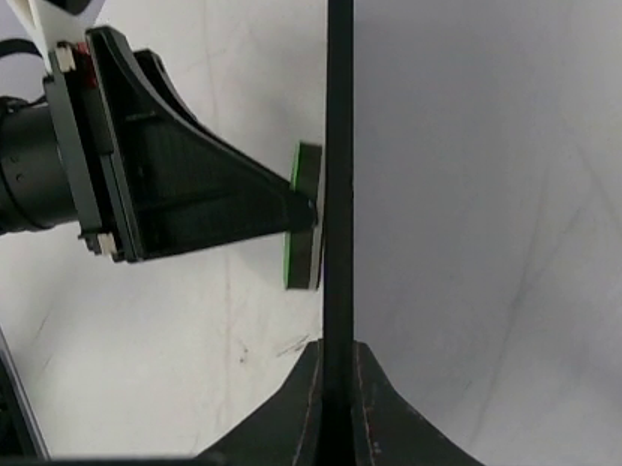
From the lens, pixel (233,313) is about 37.9 centimetres away.
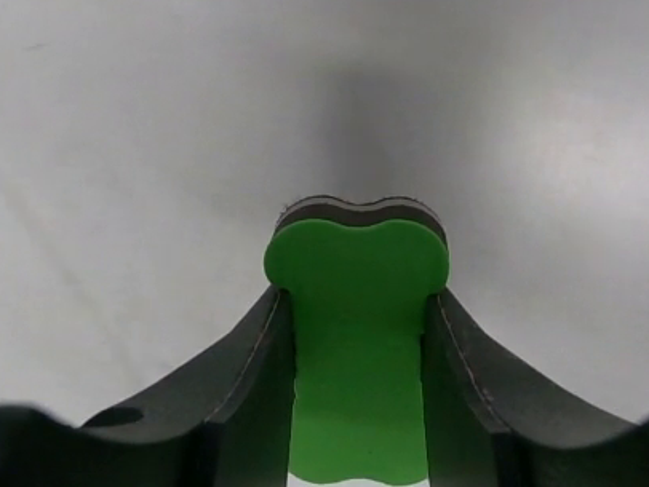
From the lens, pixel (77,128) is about 18.0 centimetres away.
